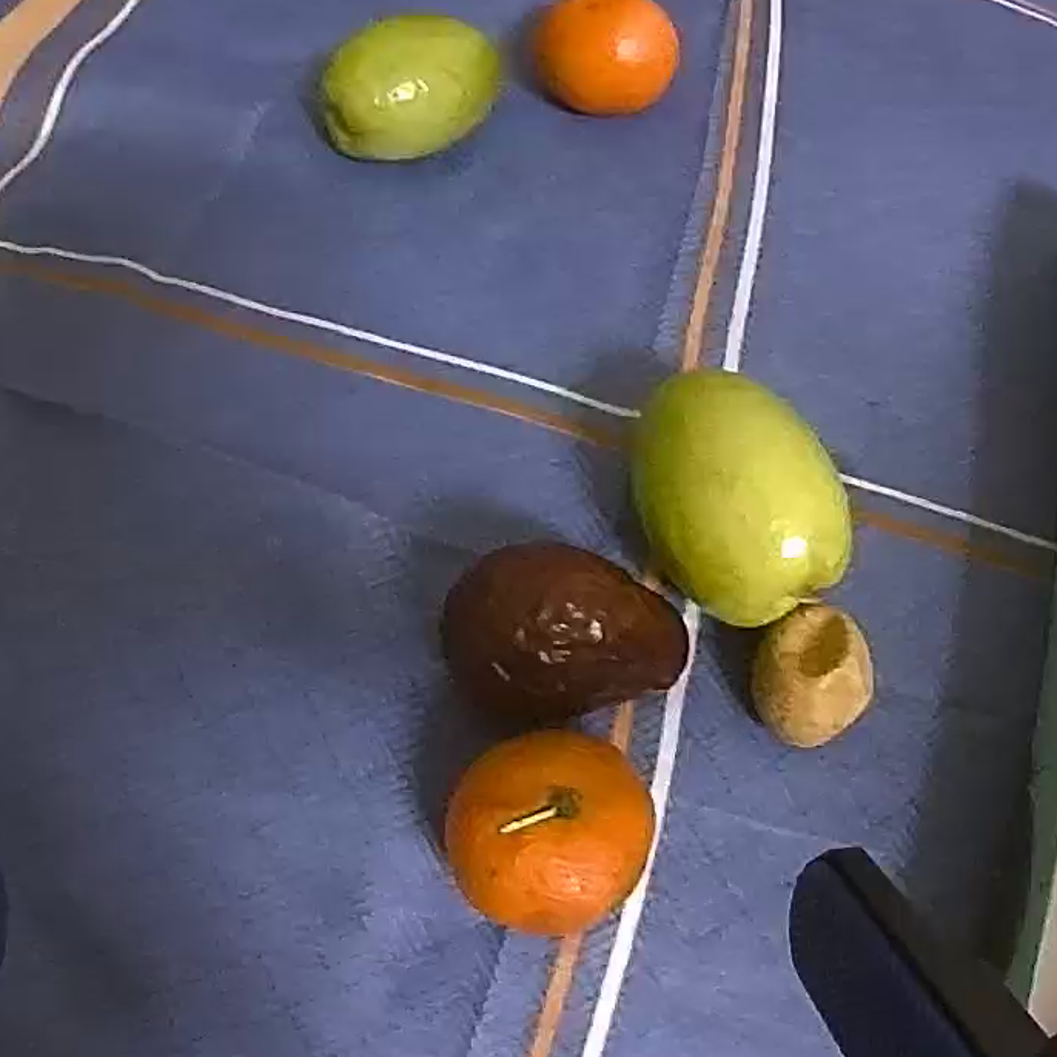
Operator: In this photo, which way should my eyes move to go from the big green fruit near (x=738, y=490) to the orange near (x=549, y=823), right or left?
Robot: left
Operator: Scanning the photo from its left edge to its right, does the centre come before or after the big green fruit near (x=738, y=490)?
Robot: before
